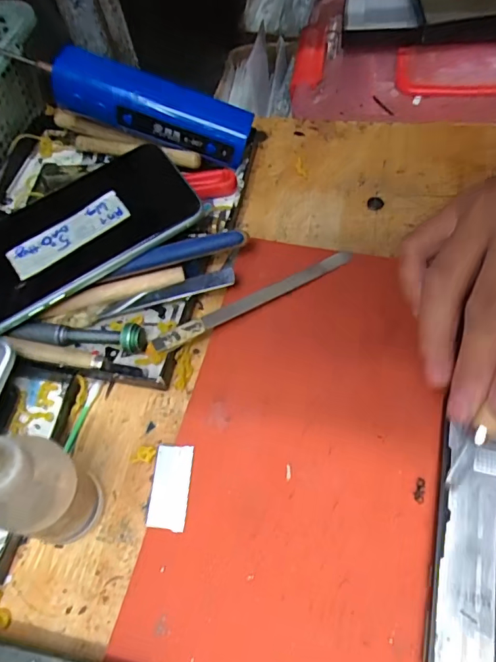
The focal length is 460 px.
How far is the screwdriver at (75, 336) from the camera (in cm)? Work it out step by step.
Opposite edges: (9, 335), (146, 338)
Real size across the view ~ 7.8 cm
Apparent size = sqrt((146 - 9)**2 + (338 - 335)**2) = 137 px
Depth = focal length * real size / apparent size = 460 * 7.8 / 137 = 26.2 cm
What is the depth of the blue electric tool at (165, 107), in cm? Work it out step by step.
Opposite edges: (50, 71), (247, 142)
Real size across the view ~ 14.0 cm
Apparent size = sqrt((247 - 50)**2 + (142 - 71)**2) = 209 px
Depth = focal length * real size / apparent size = 460 * 14.0 / 209 = 30.8 cm
